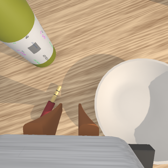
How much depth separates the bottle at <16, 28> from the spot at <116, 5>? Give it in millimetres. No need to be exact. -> 104
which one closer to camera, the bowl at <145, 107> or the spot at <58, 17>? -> bowl at <145, 107>
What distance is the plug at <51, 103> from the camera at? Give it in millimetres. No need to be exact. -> 146
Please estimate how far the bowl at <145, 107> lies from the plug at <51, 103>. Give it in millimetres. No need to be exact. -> 142
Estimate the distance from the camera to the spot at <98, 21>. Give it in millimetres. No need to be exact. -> 186
